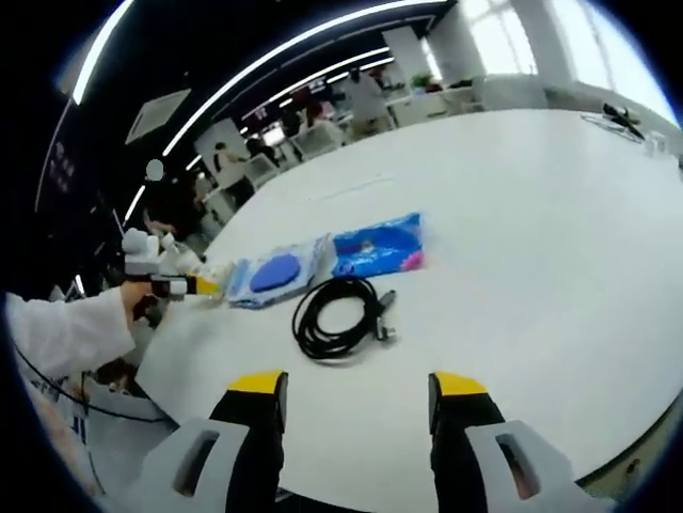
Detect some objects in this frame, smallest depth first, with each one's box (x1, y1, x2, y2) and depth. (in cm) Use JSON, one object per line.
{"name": "coiled black cable", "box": [291, 277, 393, 360], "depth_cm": 22.6}
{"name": "blue plastic packet", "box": [332, 213, 424, 277], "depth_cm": 29.9}
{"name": "blue and white packet", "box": [225, 236, 329, 309], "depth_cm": 35.4}
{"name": "white office chair", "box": [291, 123, 343, 160], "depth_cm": 223.4}
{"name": "green potted plant", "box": [411, 73, 432, 91], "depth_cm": 241.1}
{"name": "white office chair", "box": [242, 154, 280, 189], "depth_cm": 259.0}

